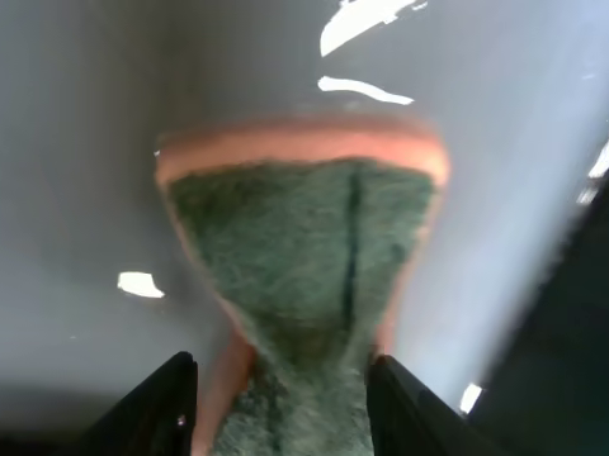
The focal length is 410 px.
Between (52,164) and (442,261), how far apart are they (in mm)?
92

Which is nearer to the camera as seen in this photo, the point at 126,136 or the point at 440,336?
the point at 126,136

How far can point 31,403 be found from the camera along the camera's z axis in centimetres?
10.9

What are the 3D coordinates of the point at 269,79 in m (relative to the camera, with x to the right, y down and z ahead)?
(-0.007, -0.030, 0.082)

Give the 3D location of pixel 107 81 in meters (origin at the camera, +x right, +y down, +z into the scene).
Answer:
(-0.038, -0.028, 0.078)

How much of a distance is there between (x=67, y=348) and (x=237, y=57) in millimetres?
84

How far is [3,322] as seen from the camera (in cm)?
9.7

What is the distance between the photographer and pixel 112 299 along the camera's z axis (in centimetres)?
9.8

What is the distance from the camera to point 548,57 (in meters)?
0.086

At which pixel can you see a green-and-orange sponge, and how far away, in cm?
(308, 253), 6.8 cm

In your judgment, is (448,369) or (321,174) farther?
(448,369)

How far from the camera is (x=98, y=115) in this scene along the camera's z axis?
80 millimetres

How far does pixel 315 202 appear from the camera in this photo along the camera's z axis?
0.065 m

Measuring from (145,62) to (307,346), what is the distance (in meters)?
0.062

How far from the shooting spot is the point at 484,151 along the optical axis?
9.3 cm

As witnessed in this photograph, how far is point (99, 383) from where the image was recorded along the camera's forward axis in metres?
0.108

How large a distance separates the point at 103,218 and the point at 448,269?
83mm

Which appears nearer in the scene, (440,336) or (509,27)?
(509,27)
